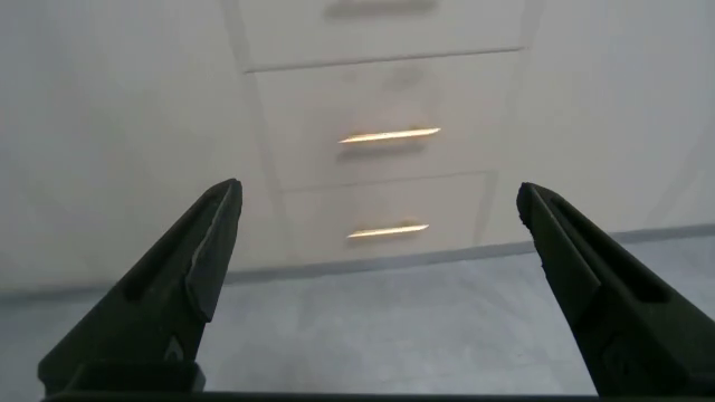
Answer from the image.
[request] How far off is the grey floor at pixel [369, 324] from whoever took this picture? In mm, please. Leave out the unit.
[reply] 787
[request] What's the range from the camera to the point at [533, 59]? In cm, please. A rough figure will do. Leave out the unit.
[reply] 55
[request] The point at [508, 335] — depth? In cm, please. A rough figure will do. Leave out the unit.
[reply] 77
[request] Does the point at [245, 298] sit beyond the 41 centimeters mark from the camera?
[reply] Yes.
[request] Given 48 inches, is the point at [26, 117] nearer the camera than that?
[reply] Yes.
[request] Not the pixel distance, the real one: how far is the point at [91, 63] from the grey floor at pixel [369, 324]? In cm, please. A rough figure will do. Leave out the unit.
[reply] 66
